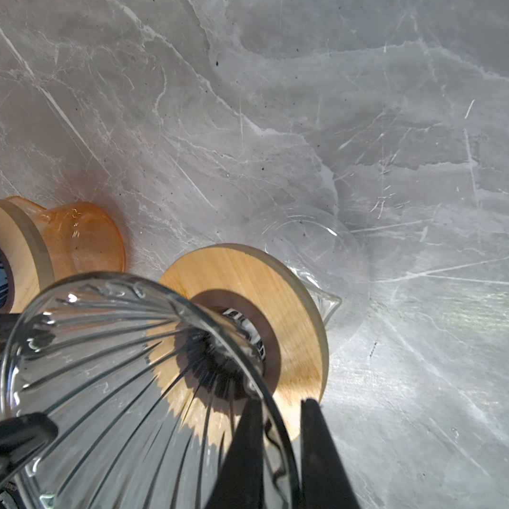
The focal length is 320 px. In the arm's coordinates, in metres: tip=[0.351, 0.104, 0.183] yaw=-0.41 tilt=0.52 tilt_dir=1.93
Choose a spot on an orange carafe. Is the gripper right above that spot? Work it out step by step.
Orange carafe: pixel (83, 233)
Going straight down, the gripper lands at: (324, 345)
Offset right in the picture ≈ -0.271 m
Offset up in the picture ≈ 0.027 m
Picture right, in the arm's axes = (cos(yaw), sin(yaw)) = (cos(-0.41), sin(-0.41)) = (0.917, -0.399)
Picture up, in the arm's axes = (-sin(yaw), cos(yaw)) = (0.399, 0.917)
Move = offset right × picture right + offset up × picture up = -0.271 × (0.917, -0.399) + 0.027 × (0.399, 0.917) = (-0.238, 0.133) m
Goal = tip + move = (0.351, 0.104) + (-0.238, 0.133) = (0.113, 0.237) m
Length of the move = √((-0.238)² + 0.133²) = 0.273 m
Lined up (within 0.02 m)? 0.273 ≥ 0.02, so no
